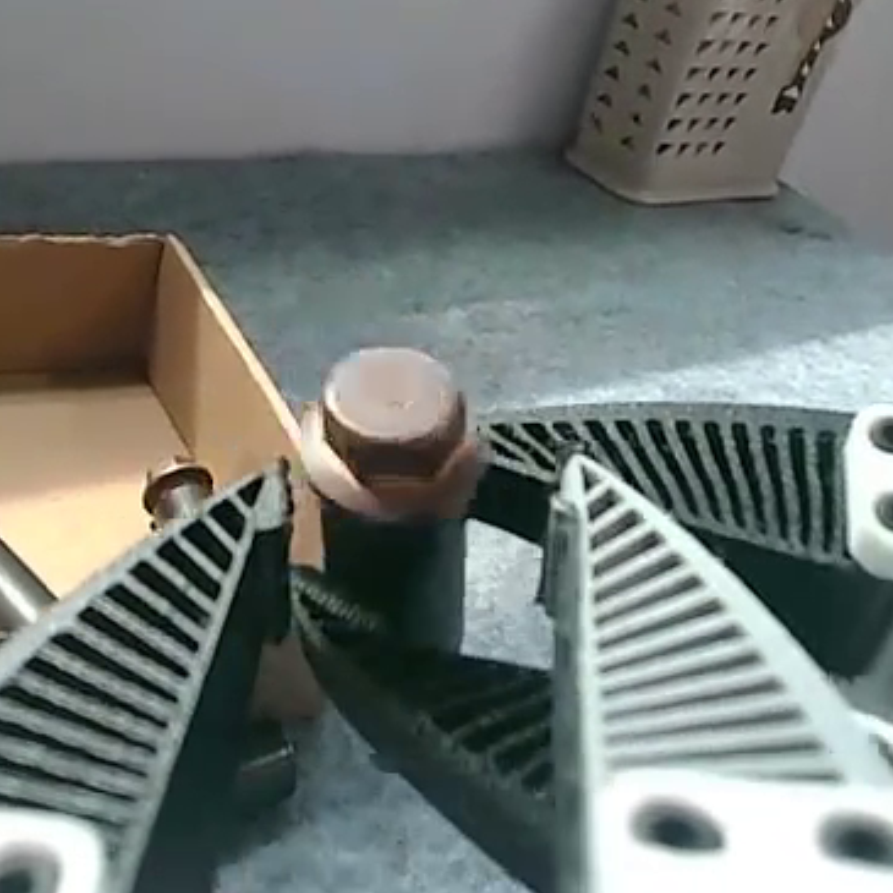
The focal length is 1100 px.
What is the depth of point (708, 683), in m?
0.090
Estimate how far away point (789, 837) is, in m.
0.073
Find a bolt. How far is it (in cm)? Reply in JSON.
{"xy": [395, 429], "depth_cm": 11.9}
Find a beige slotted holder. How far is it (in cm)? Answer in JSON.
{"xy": [718, 55], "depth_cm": 56.2}
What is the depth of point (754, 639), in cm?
9.3
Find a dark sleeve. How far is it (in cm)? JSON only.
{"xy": [400, 595], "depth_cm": 13.0}
